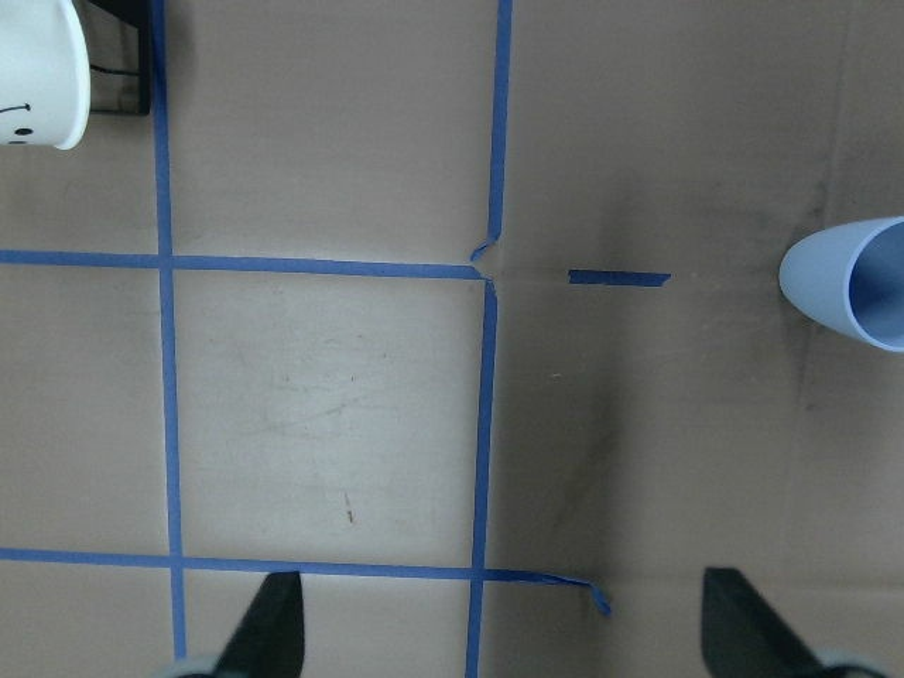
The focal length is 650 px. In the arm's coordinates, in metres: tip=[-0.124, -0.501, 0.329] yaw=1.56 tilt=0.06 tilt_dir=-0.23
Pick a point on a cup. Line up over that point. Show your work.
Cup: pixel (842, 274)
Where the gripper would land: (478, 343)
Gap right in the image ~ 0.210 m
Gap up in the image ~ 0.056 m
Image right, in the arm's axes = (cos(yaw), sin(yaw)) = (cos(1.56), sin(1.56)) = (0.011, 1.000)
Image up, in the arm's axes = (-sin(yaw), cos(yaw)) = (-1.000, 0.011)
Move = gap right * image right + gap up * image up = 0.210 * (0.011, 1.000) + 0.056 * (-1.000, 0.011) = (-0.054, 0.211) m
Goal = tip + move = (-0.124, -0.501) + (-0.054, 0.211) = (-0.178, -0.290) m
Distance to move = sqrt((-0.054)**2 + 0.211**2) = 0.218 m
Already lined up (within 0.02 m)? 0.218 >= 0.02, so no
